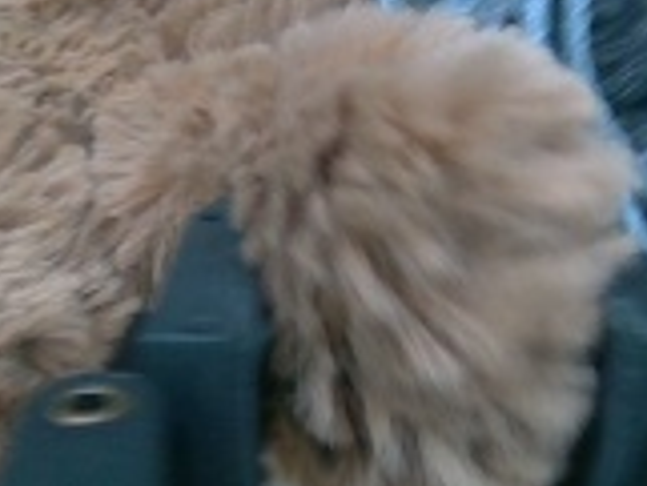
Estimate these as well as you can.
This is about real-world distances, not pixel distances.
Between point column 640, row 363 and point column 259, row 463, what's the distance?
Roughly 3.6 centimetres in a straight line.
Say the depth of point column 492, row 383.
Roughly 8.3 centimetres from the viewpoint.
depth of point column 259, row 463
8.2 centimetres or so.
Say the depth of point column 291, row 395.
It's 8.6 centimetres away.
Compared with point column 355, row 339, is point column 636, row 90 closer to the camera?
No
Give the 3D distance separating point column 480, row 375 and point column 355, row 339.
Around 1.2 centimetres, point to point.
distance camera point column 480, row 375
8.3 centimetres.
